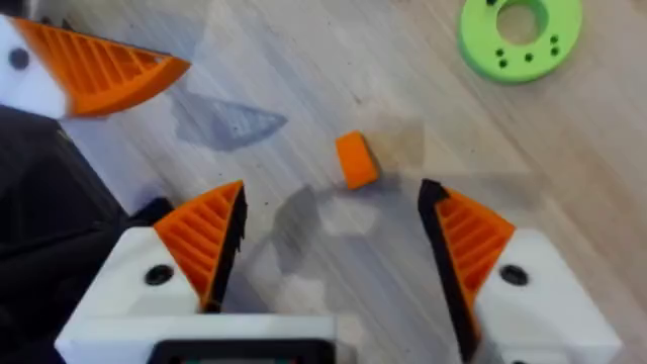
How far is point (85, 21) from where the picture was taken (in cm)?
35.0

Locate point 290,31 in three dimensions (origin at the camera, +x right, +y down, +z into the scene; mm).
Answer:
(-33, -127, 324)

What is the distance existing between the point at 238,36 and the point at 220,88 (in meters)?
0.048

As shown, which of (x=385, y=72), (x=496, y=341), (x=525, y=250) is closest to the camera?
(x=496, y=341)

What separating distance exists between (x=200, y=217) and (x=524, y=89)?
0.884 feet

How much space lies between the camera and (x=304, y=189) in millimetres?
331

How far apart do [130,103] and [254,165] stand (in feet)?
0.544

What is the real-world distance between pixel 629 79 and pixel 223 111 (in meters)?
0.336

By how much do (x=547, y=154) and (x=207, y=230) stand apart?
0.273 meters

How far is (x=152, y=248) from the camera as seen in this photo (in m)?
0.162

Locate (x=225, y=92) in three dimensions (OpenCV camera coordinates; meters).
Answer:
(-0.092, -0.076, 0.335)

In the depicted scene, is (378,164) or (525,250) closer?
(525,250)

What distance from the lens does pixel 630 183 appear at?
0.973 feet

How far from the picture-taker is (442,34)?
0.308m

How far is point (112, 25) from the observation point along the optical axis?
34.6 centimetres

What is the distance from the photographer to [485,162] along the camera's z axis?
1.016 feet

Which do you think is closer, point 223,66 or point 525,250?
point 525,250

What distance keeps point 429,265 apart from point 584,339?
0.202 meters

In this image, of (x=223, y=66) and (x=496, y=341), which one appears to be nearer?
(x=496, y=341)

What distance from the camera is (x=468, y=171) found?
1.024ft

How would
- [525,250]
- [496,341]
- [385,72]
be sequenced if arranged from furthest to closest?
[385,72] > [525,250] > [496,341]

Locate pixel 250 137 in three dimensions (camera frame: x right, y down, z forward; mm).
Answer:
(-70, -36, 335)

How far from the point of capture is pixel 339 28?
31.9 cm
